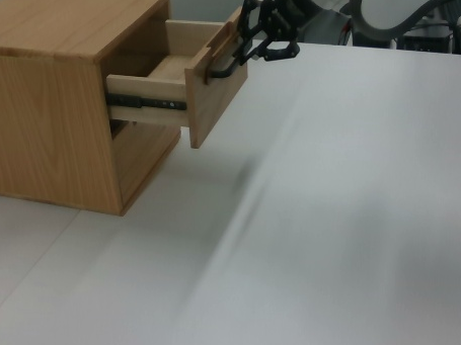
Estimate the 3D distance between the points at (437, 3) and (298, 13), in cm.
23.0
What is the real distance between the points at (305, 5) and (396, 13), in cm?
17.9
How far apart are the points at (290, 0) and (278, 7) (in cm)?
2.4
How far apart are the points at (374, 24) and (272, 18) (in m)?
0.221
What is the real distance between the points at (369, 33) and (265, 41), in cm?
21.9
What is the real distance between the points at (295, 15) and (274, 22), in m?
0.054
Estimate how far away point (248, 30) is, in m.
1.084
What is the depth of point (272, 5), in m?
1.032
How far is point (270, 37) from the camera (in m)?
1.057
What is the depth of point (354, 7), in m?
0.880
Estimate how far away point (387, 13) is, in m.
0.848
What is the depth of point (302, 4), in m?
0.985
